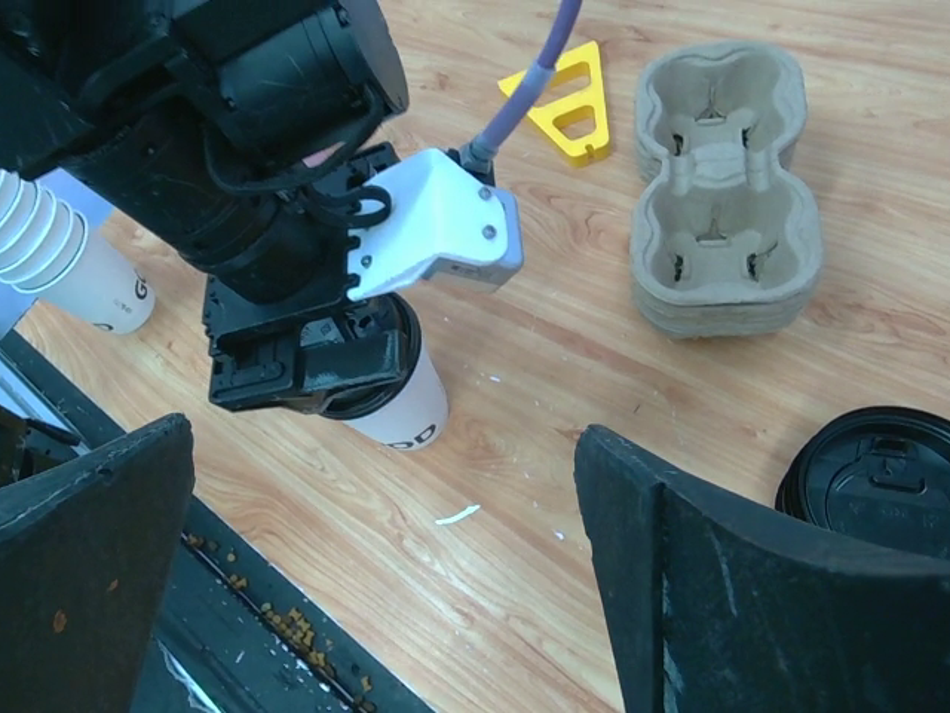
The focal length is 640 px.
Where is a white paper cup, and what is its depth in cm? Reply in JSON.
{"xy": [101, 290], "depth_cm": 58.2}
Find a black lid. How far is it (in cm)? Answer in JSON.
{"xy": [897, 482], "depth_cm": 31.4}
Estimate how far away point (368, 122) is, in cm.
20.4
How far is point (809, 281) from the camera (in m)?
0.358
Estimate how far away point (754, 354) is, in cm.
43.2
